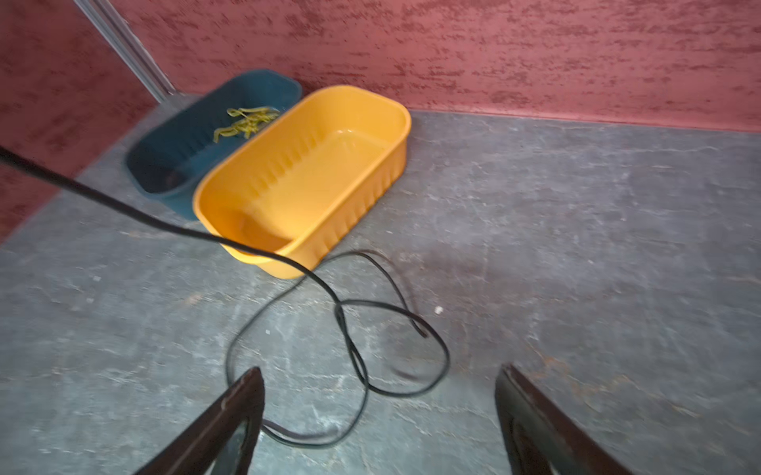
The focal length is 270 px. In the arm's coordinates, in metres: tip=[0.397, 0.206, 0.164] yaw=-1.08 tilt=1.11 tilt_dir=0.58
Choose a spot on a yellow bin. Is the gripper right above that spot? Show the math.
Yellow bin: at (283, 198)
Where the gripper would land: (408, 415)
Error right in the image: about -0.147 m
Error up in the image: about 0.232 m
Image right, in the arm's axes = (cos(yaw), sin(yaw)) = (cos(-1.08), sin(-1.08)) = (0.471, -0.882)
Image up, in the arm's axes = (-sin(yaw), cos(yaw)) = (0.882, 0.471)
Move = error right * image right + error up * image up = -0.147 * (0.471, -0.882) + 0.232 * (0.882, 0.471) = (0.135, 0.239) m
Target = tip + move = (0.397, 0.206) + (0.135, 0.239) = (0.532, 0.445) m
Length of the move = sqrt(0.135^2 + 0.239^2) = 0.274 m
Lined up (within 0.02 m)? 0.274 >= 0.02, so no
